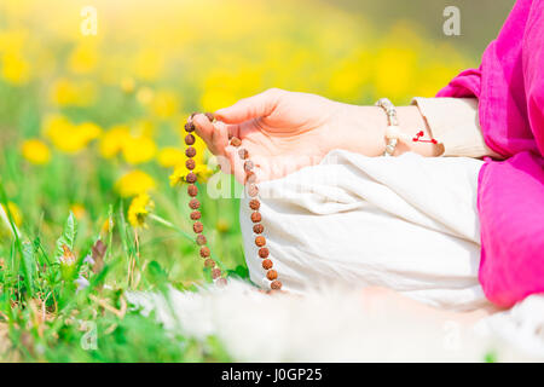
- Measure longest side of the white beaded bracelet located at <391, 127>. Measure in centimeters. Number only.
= 6.4
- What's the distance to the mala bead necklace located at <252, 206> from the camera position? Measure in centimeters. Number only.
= 96.8
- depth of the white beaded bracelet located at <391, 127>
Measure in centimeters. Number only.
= 104.9
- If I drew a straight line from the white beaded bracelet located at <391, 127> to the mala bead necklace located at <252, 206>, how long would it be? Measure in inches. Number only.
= 7.7
